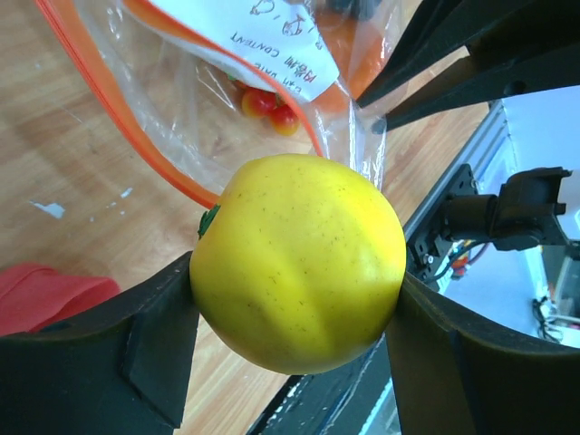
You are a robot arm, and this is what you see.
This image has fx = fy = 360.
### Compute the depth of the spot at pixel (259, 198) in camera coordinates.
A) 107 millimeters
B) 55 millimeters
A

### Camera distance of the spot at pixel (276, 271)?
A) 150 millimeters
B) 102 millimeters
B

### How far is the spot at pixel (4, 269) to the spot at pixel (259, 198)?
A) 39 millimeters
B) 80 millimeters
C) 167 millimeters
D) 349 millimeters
C

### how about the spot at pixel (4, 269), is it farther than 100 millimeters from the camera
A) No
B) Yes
B

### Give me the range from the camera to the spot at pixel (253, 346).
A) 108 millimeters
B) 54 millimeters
A

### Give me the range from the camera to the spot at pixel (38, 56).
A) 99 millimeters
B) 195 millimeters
B

